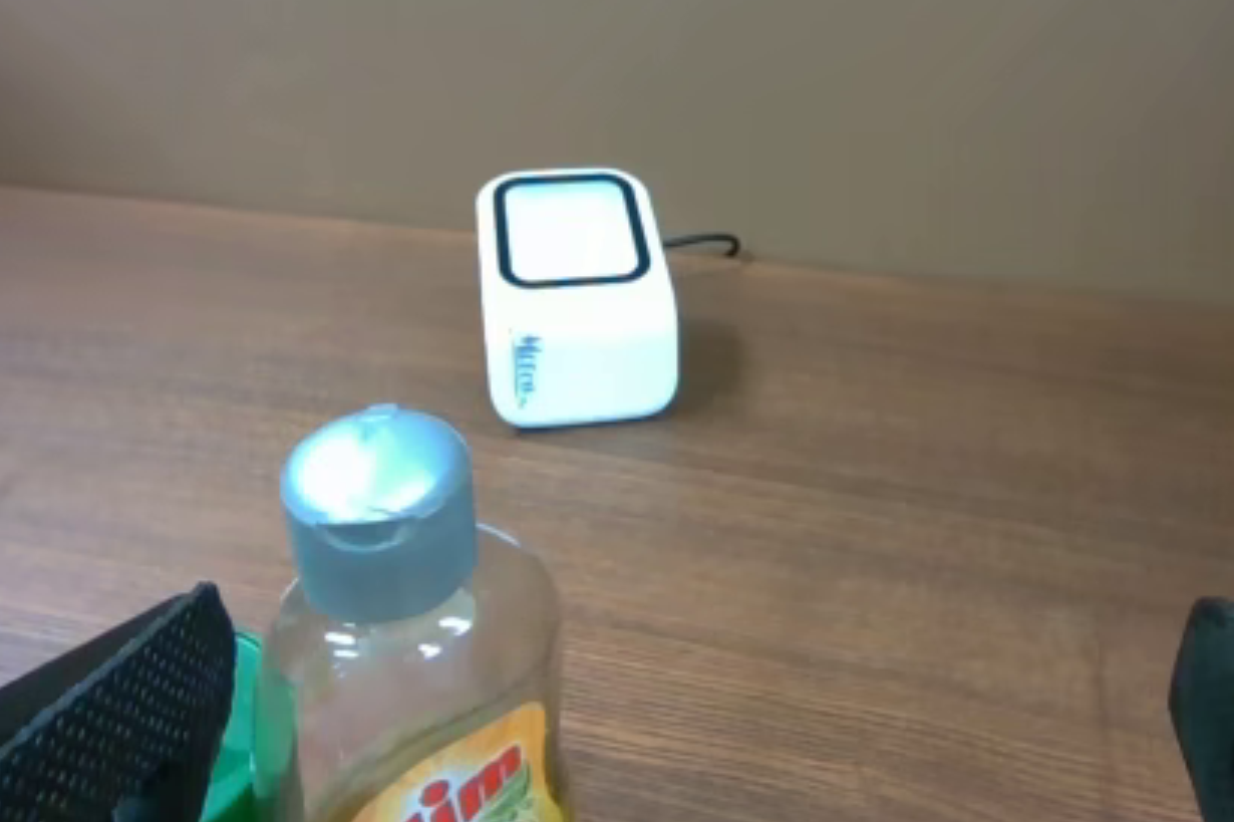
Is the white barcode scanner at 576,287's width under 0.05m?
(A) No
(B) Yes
A
